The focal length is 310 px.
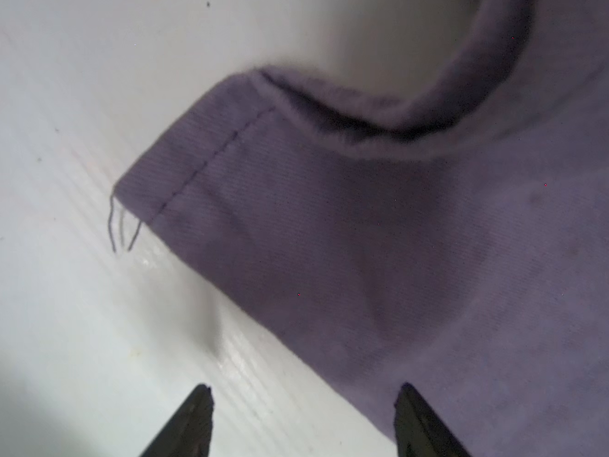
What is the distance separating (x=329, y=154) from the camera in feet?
0.325

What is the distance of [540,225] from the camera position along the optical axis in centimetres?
11.7

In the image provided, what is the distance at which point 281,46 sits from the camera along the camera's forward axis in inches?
3.55

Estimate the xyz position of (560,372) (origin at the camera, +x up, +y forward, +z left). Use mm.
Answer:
(-59, 138, -112)

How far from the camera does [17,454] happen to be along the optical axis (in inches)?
4.18

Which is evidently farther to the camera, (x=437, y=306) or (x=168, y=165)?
(x=437, y=306)

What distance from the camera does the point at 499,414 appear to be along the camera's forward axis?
13.8 cm

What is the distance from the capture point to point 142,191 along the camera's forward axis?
92mm

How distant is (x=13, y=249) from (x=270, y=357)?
0.087 metres

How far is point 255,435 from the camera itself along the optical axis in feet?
0.403

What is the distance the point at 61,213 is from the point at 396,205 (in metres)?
0.105

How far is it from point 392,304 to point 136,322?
0.296 ft

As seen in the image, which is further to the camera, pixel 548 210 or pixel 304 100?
pixel 548 210

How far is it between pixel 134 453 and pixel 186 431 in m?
0.061

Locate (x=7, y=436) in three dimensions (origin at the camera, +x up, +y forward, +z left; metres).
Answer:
(-0.065, 0.104, 0.100)

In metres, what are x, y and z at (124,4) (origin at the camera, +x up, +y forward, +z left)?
(0.056, 0.081, 0.048)

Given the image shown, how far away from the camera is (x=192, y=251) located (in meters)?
0.098

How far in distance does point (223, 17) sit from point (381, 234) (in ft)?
0.262

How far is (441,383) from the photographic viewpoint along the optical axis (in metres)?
0.130

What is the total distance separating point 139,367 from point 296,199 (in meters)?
0.077

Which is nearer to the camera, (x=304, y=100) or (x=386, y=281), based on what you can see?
(x=304, y=100)
